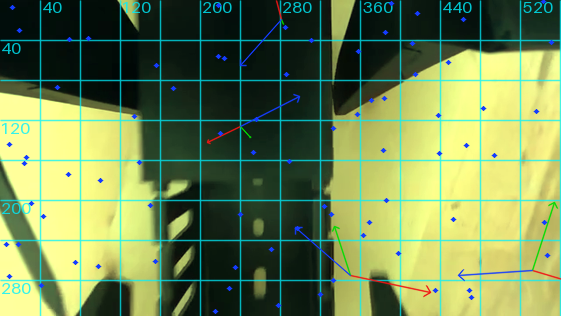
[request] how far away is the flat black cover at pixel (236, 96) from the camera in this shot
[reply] 7.2 centimetres.
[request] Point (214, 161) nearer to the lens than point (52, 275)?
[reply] Yes.
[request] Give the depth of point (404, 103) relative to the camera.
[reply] 12.2 centimetres.
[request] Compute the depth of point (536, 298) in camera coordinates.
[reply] 12.6 centimetres.
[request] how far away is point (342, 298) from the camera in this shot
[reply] 12.6 centimetres.
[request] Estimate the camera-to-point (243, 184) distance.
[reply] 11.3 centimetres.
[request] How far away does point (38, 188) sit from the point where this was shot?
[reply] 12.4 centimetres.
